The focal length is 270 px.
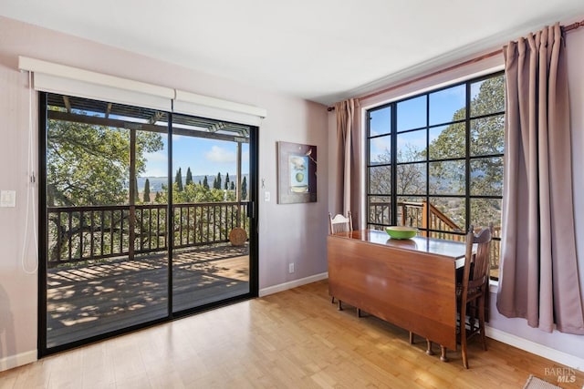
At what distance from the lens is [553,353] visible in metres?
1.99

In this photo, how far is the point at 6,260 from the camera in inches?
76.9

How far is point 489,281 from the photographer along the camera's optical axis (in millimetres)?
2324

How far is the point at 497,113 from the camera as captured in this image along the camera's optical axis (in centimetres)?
237

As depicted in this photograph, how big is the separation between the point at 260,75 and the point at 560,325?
3.31m

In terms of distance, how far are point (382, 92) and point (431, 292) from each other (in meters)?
2.29

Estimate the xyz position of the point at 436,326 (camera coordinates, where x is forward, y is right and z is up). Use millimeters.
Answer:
(1992, 1068, -977)

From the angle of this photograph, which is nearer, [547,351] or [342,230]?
[547,351]

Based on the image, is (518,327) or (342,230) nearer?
(518,327)

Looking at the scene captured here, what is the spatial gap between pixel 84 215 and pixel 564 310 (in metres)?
3.99

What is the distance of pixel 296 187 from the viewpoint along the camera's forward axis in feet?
11.8

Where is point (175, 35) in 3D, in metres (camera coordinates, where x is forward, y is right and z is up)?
(2.16, -0.93, 1.28)

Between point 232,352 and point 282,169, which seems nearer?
point 232,352

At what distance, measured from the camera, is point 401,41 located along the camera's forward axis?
7.49ft

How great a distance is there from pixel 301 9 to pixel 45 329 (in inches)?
120

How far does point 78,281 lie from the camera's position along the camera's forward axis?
9.05 feet

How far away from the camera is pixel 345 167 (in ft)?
11.6

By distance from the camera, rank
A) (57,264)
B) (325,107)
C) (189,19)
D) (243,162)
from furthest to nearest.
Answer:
(325,107) > (243,162) > (57,264) > (189,19)

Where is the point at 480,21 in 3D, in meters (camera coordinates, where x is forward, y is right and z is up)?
(2.00, 1.40, 1.29)

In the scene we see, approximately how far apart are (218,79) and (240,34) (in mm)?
873

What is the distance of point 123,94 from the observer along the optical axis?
2.32 meters

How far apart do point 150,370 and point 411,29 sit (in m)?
3.18

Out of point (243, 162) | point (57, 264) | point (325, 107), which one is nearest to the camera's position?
point (57, 264)
